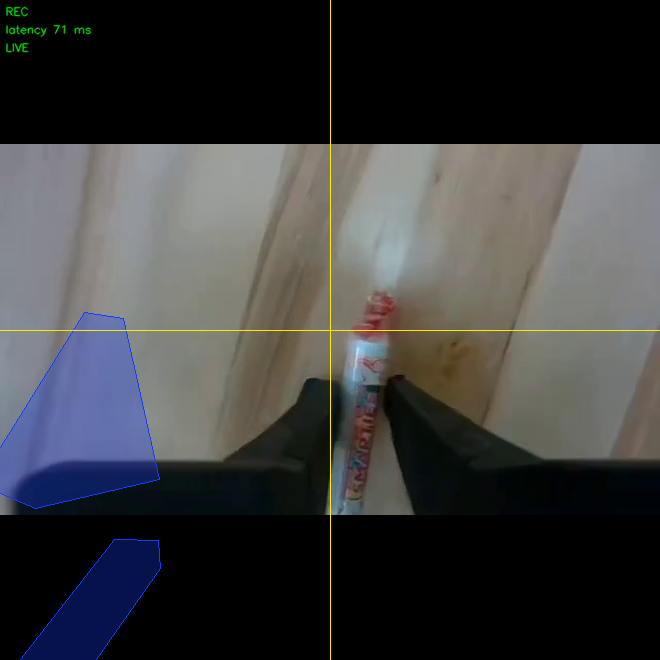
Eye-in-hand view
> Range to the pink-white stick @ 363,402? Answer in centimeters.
9.2
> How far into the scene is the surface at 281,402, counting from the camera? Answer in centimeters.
10.2
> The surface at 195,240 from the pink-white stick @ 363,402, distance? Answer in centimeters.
6.6
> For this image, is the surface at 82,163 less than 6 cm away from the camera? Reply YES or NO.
NO.
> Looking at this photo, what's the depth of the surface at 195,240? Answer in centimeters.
9.5
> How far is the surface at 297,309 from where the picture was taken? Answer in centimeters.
9.8
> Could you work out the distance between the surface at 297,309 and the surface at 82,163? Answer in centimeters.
7.2
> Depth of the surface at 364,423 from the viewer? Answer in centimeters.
9.3
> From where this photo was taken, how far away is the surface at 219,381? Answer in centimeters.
10.1
